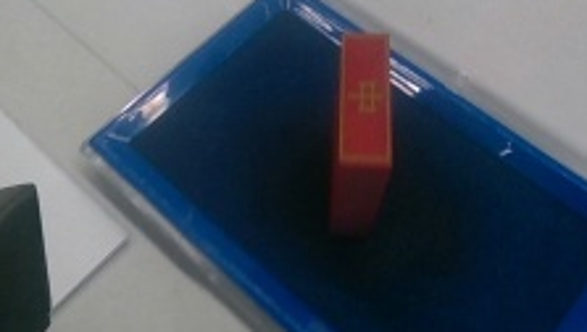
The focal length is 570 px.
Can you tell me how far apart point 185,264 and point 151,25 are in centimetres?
8.9

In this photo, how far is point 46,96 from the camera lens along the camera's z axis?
0.612 feet

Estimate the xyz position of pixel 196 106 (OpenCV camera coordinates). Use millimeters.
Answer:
(-28, -17, 166)

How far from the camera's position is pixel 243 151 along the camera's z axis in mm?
159

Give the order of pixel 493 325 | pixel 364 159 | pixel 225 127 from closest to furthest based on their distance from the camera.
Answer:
pixel 364 159
pixel 493 325
pixel 225 127

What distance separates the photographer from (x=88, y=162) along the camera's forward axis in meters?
0.175

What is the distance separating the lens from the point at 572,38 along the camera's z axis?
19.3 cm

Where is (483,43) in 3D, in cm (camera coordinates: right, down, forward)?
(6.3, -4.1, 19.3)

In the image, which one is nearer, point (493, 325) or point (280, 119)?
point (493, 325)

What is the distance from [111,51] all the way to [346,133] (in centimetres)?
11.5

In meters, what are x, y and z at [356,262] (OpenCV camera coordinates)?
(0.016, 0.024, 0.145)

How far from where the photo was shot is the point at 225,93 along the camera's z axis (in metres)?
0.168

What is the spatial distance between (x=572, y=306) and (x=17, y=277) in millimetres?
124

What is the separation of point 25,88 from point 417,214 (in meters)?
0.134

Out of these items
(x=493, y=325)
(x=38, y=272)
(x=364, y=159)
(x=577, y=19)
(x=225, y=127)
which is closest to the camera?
(x=38, y=272)

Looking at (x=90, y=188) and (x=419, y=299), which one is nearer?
(x=419, y=299)

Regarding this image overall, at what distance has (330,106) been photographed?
16.5 cm

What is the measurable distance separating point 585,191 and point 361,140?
0.243 ft

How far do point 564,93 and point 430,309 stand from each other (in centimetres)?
9.0

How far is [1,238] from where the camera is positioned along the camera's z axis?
2.99 inches

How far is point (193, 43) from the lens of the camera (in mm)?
195

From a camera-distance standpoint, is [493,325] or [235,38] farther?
[235,38]

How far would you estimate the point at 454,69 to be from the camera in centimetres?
18.8
